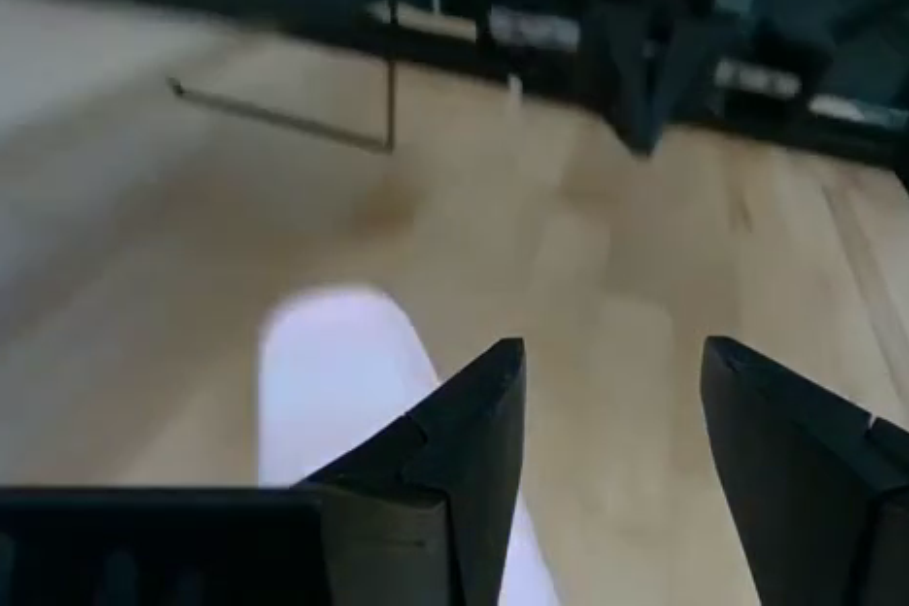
is the pink slide at <336, 383> more right than the gripper fingers
No.

How much should the hand move up or down, in its own frame, to line up with the pink slide at <336, 383>? Use a full sentence.
In the wrist view, the vertical jog that puts the tool tip in line with the pink slide at <336, 383> is 9.7 cm down.

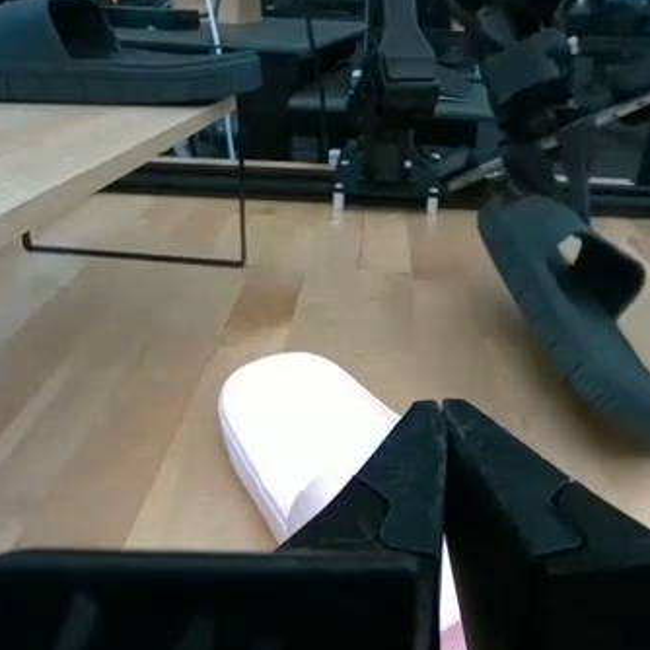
is the pink slide more right than the gripper fingers
No.

How much should the hand move up or down, in its own frame, to line up with the pink slide? Use a full sentence.
In the wrist view, the vertical jog that puts the tool tip in line with the pink slide is 10.5 cm down.

